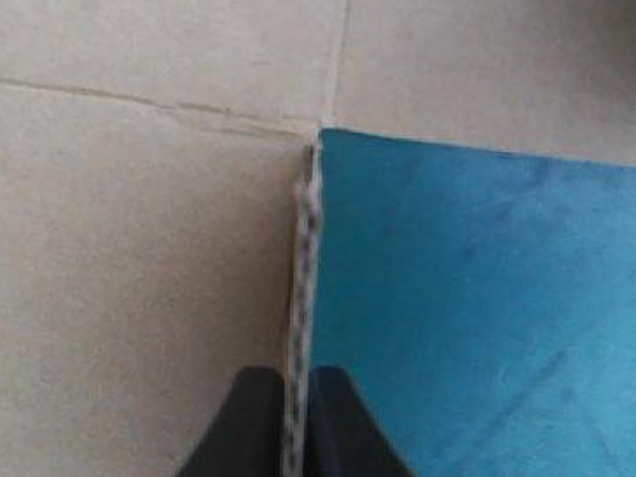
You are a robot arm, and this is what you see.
- Give me the direct distance from the surface at 254,442 to the surface at 518,334. Use cm. A rough figure will do. Reply in plain English.
- Straight line: 8 centimeters.
- Depth reading at the surface at 518,334? Use cm. A rough figure will do. Reply in plain English.
- Estimated at 16 centimeters.
- What is the distance between the camera and the surface at 60,449? Use cm. A rough figure will do. Reply in plain English.
- 17 centimeters.
- Which has the lower depth value, the surface at 296,283 or the surface at 254,442? Reply in plain English.
- The surface at 254,442 is in front.
- Which is nearest the camera out of the surface at 241,42 and the surface at 278,404? Reply in plain English.
- Closer: the surface at 278,404
- What distance is the surface at 175,271 from the camera at? Use cm. A rough figure will do. Reply in plain English.
- 16 centimeters or so.
